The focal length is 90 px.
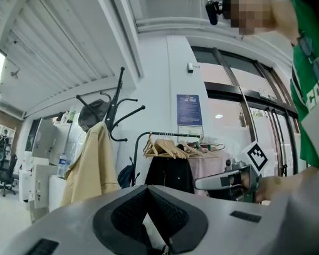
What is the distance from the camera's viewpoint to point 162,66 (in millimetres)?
1598

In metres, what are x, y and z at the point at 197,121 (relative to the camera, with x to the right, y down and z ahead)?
(0.447, -0.072, 1.118)

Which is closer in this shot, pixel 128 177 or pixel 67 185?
pixel 67 185

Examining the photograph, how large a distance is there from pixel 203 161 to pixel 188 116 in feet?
1.82

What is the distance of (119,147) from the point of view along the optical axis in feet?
3.46

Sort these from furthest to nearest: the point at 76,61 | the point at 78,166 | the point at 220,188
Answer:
the point at 76,61, the point at 78,166, the point at 220,188

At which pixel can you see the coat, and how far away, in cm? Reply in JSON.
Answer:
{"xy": [93, 167], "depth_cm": 20.8}

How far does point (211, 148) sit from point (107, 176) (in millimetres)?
805

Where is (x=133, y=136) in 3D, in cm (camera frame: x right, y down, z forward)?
(-31.6, 11.1, 110.4)

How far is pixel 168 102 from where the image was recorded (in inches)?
49.77

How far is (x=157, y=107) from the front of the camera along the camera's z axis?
1.24 m

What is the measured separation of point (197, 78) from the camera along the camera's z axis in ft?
4.63

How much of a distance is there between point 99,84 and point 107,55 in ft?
2.52

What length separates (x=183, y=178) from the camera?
0.62m

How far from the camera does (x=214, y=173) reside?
724 millimetres

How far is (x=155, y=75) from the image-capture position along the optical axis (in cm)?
151.0

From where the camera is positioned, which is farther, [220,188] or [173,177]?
[173,177]

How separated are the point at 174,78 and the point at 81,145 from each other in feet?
4.98
